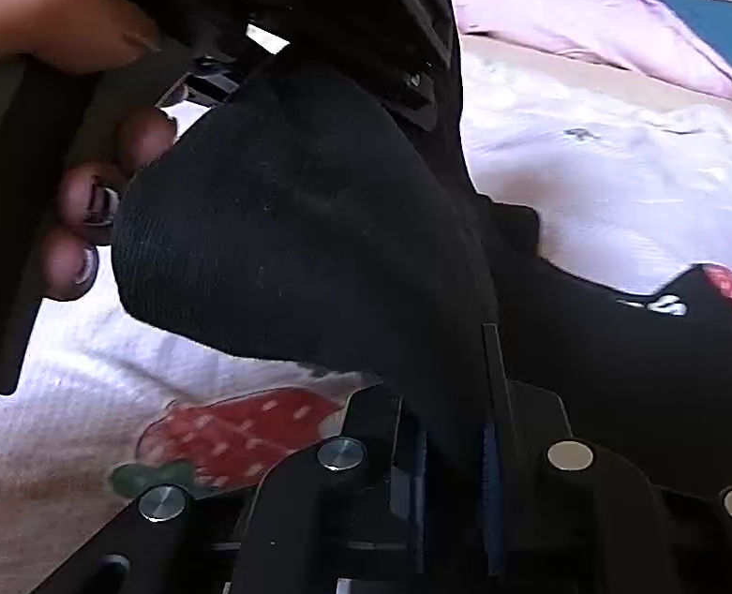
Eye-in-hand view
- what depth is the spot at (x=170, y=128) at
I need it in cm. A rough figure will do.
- Close to 12 centimeters.
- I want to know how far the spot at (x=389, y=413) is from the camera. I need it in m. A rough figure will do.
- About 0.10 meters.
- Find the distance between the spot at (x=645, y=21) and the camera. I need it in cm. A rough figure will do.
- I'd say 91 centimeters.
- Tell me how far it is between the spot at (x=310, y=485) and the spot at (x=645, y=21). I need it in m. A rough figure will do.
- Looks like 1.13 meters.
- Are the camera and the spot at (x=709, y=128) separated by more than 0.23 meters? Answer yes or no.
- yes
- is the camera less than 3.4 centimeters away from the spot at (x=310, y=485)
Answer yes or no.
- no
